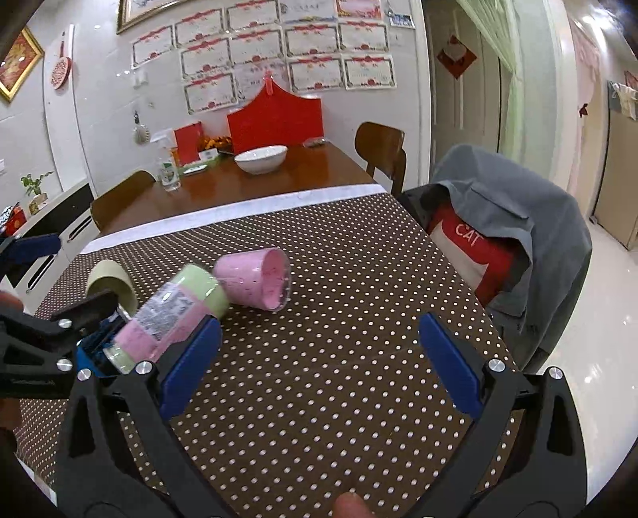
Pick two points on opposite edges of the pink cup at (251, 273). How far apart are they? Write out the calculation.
Real size: about 6.2 cm
Edge pixels: (250, 251), (253, 308)
Size in pixels = sqrt((253 - 250)^2 + (308 - 251)^2) = 57 px
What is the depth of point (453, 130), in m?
1.85
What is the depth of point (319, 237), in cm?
39.6
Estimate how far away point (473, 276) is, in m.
0.48
